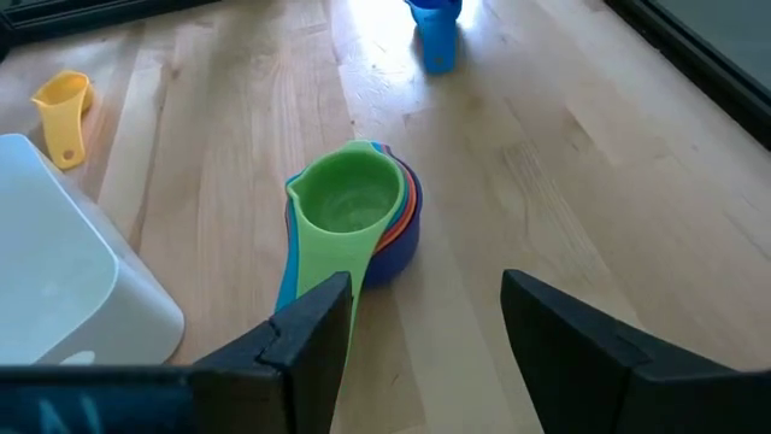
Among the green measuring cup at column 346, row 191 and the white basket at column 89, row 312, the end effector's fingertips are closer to the green measuring cup.
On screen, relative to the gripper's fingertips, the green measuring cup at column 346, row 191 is higher.
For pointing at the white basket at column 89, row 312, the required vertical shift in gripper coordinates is down.
